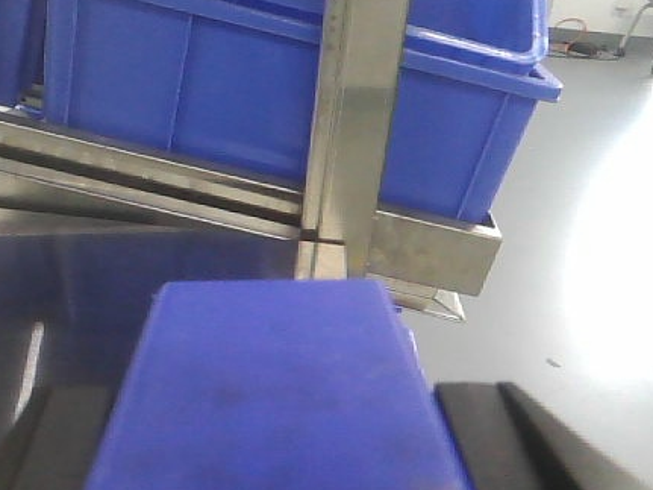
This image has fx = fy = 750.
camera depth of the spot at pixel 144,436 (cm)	8.7
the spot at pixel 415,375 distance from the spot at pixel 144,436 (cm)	3.6
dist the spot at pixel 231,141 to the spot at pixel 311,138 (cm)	10.7
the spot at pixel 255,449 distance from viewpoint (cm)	8.5
